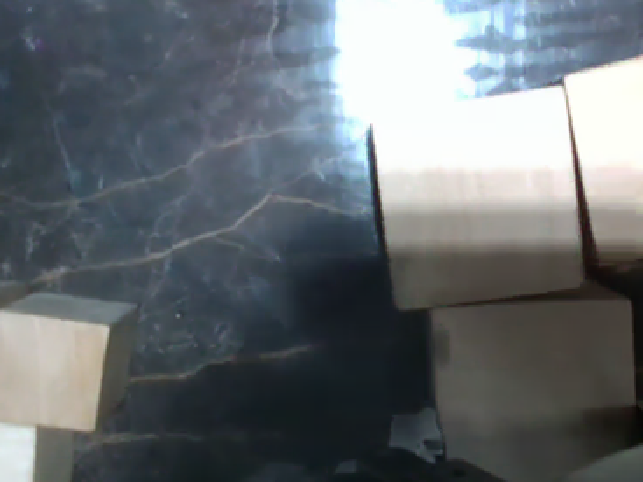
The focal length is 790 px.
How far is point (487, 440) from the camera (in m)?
0.202
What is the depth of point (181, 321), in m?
0.246
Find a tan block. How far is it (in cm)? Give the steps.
Position in the image: (475, 156)
Edges: (466, 102), (492, 299)
Size in the image = √((492 − 466)² + (299 − 102)²) = 199 px
True size ≈ 4.9 cm
Depth = focal length × true size / size in the image = 790 × 4.9 / 199 = 19.5 cm
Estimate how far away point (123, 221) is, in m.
0.241
